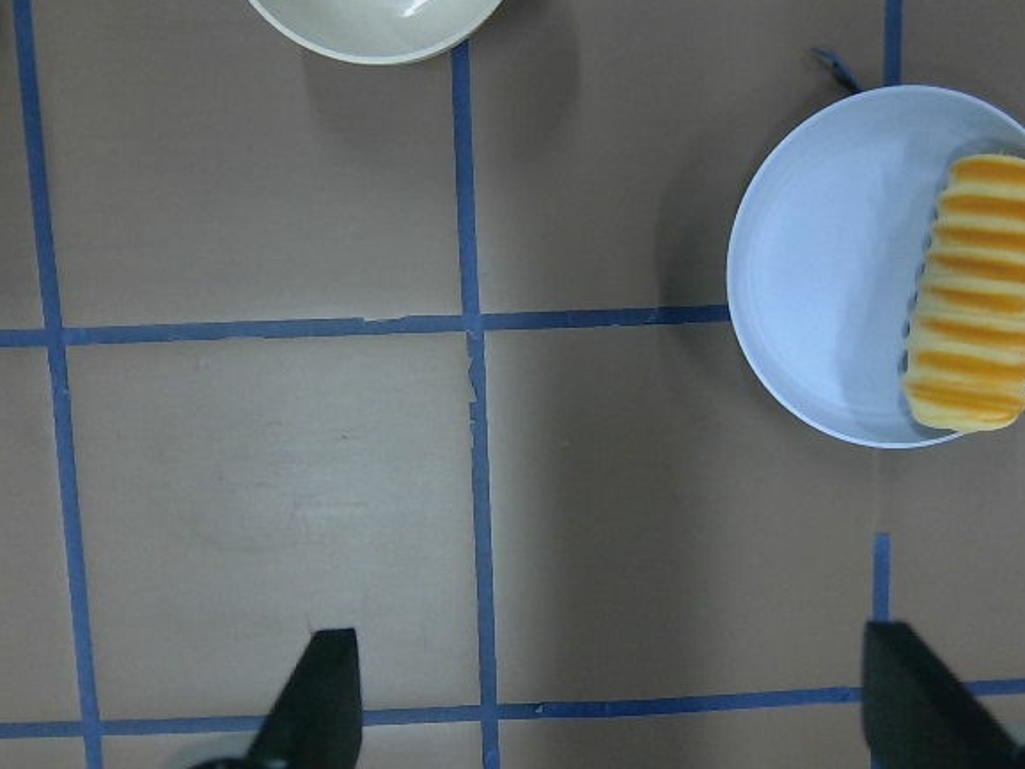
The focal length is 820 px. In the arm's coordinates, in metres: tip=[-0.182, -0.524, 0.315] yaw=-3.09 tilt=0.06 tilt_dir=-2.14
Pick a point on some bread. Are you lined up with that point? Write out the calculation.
Bread: at (976, 334)
Spot straight below the gripper: (549, 409)
Gap right in the image ≈ 0.225 m
Gap up in the image ≈ 0.041 m
Image right, in the arm's axes = (cos(yaw), sin(yaw)) = (cos(-3.09), sin(-3.09)) = (-0.999, -0.052)
Image up, in the arm's axes = (-sin(yaw), cos(yaw)) = (0.052, -0.999)
Move = gap right × image right + gap up × image up = 0.225 × (-0.999, -0.052) + 0.041 × (0.052, -0.999) = (-0.223, -0.053) m
Goal = tip + move = (-0.182, -0.524) + (-0.223, -0.053) = (-0.405, -0.577) m
Distance to move = √((-0.223)² + (-0.053)²) = 0.229 m
Lined up (within 0.02 m)? 0.229 ≥ 0.02, so no
